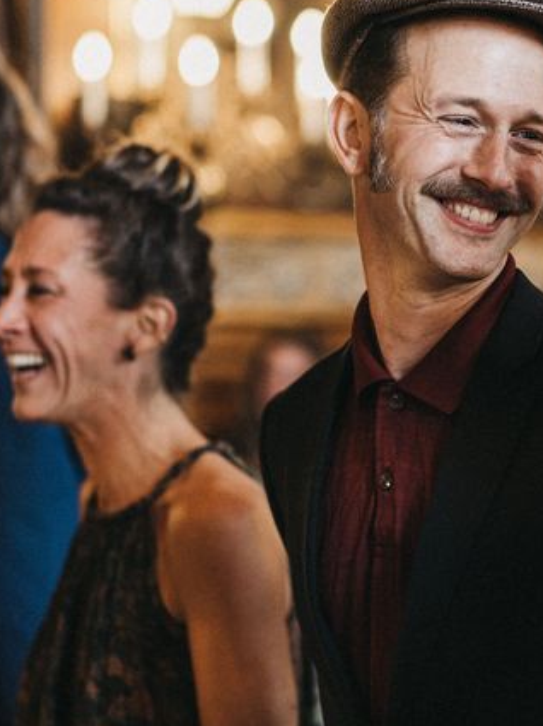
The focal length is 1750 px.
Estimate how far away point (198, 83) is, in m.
6.391
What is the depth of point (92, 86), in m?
6.211
